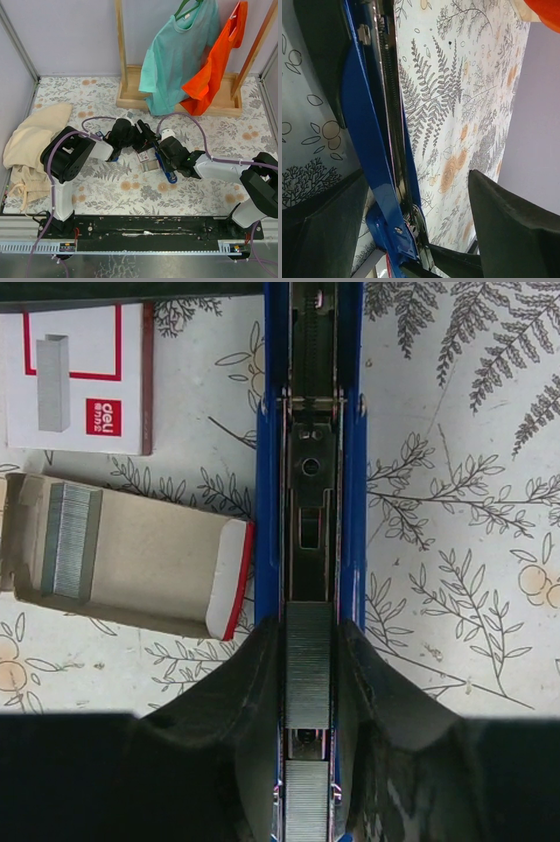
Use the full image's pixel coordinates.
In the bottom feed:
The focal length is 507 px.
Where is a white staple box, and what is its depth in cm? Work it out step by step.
Position in the image: (78, 383)
Opposite edges: (5, 386), (149, 379)
Size in the image = sqrt((149 - 5)^2 + (386 - 379)^2) = 144 px
Physical size: about 4.1 cm
Depth = focal length * physical size / size in the image = 507 * 4.1 / 144 = 14.4 cm
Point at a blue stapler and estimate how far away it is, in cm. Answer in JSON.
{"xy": [311, 469], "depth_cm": 12.4}
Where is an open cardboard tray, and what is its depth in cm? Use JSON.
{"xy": [151, 563], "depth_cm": 15.8}
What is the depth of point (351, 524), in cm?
12.9
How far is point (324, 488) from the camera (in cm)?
12.4
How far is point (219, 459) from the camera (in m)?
0.155
